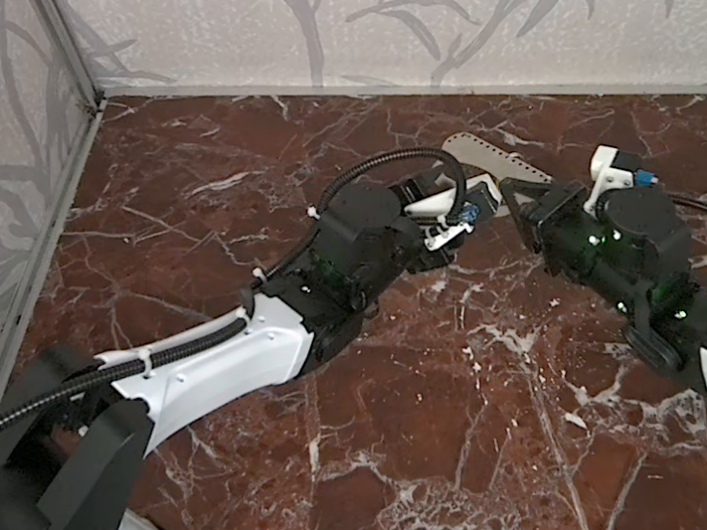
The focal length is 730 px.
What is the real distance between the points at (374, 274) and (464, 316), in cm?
32.0
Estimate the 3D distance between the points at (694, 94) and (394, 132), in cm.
51.6
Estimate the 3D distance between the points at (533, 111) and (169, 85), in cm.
62.5
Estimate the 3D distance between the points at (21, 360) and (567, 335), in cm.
70.5
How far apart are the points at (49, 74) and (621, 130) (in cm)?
92.0
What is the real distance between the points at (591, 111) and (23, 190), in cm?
89.3
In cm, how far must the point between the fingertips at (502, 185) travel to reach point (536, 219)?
10.9
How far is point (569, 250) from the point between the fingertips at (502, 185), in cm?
12.6
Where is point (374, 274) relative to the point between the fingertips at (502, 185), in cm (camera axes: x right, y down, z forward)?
-13.7, 8.0, -11.7
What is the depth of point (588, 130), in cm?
119.6
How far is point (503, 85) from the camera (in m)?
1.276
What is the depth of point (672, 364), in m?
0.614
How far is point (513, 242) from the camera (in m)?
1.052
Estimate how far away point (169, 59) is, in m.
1.228
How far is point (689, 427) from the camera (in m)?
0.885
